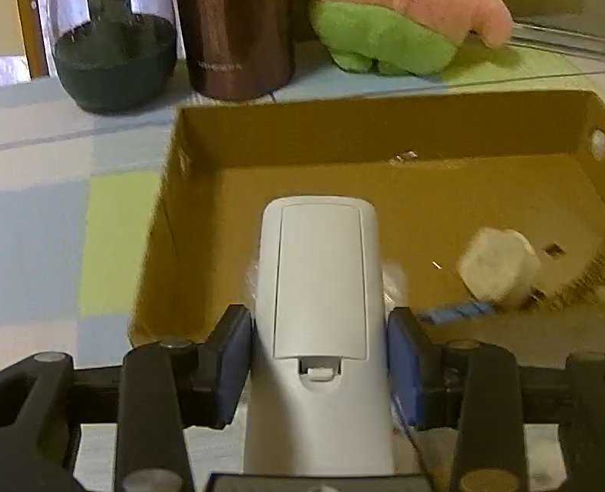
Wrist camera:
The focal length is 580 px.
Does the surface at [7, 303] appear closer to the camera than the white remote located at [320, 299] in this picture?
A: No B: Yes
A
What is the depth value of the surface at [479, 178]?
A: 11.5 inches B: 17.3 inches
B
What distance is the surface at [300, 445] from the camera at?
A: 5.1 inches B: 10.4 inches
A
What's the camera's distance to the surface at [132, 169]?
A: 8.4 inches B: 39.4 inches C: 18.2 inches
C
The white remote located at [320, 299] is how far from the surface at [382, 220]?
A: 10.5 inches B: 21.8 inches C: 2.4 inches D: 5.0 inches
A
